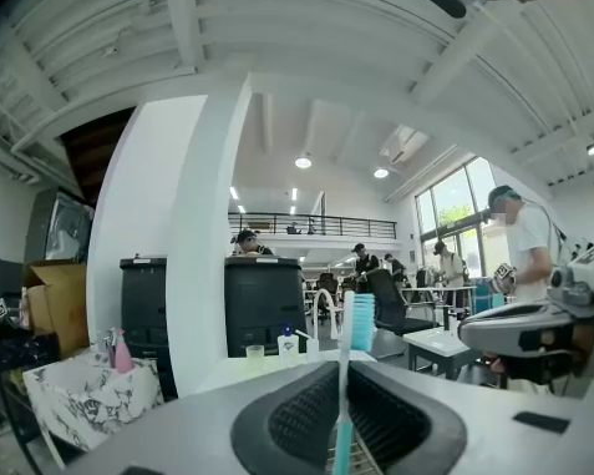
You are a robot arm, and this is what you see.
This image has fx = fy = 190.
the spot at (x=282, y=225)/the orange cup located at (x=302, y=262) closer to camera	Not found
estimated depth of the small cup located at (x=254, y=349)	74 cm
